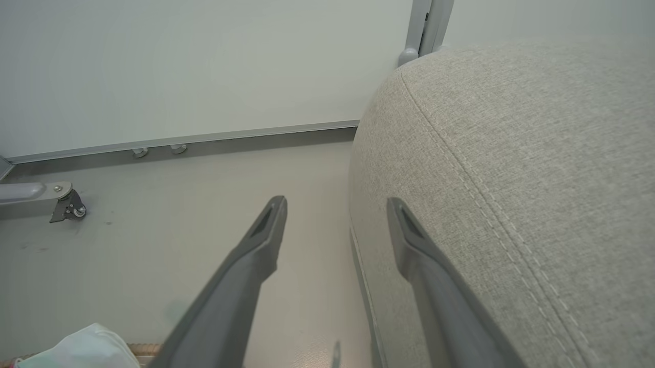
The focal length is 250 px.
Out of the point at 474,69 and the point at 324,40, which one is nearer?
the point at 474,69

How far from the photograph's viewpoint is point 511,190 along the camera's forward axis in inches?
5.38

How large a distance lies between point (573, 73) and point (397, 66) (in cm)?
39.0

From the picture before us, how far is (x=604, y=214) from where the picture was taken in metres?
0.112

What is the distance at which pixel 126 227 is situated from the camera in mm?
525

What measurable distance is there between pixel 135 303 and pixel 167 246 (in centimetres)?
11.0

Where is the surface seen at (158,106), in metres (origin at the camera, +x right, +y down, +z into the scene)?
(-0.358, -0.165, 0.525)

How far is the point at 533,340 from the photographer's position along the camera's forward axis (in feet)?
0.345

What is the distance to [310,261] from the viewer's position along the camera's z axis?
0.465 m

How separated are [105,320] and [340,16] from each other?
0.667 metres

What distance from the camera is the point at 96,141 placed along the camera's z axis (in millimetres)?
566

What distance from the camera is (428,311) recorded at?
0.220 feet

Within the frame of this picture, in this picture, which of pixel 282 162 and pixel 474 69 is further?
pixel 282 162

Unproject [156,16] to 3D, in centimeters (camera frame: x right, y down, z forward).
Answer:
(-28.6, -28.2, 40.7)

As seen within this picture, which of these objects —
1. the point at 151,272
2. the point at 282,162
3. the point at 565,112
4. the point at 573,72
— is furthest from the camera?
the point at 282,162

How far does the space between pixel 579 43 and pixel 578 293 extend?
0.244m

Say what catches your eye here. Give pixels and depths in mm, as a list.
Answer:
- grey upholstery [511,154]: 147 mm

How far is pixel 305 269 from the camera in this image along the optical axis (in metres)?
0.456
